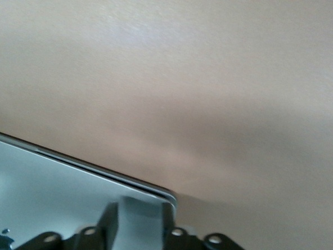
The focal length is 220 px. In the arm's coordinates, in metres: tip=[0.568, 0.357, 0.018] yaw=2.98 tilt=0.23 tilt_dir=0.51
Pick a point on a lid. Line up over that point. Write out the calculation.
Lid: pixel (40, 197)
Spot straight below the gripper: (143, 206)
Error right in the picture ≈ -0.092 m
Error up in the picture ≈ 0.000 m
Picture right, in the arm's axes = (cos(yaw), sin(yaw)) = (cos(2.98), sin(2.98)) = (-0.987, 0.161)
Picture up, in the arm's axes = (-sin(yaw), cos(yaw)) = (-0.161, -0.987)
Move = error right * picture right + error up * picture up = -0.092 * (-0.987, 0.161) + 0.000 * (-0.161, -0.987) = (0.091, -0.015) m
Goal = tip + move = (0.568, 0.357) + (0.091, -0.015) = (0.659, 0.342) m
Distance to move = sqrt(0.091^2 + (-0.015)^2) = 0.092 m
Lined up before moving (within 0.02 m)? 0.092 >= 0.02, so no
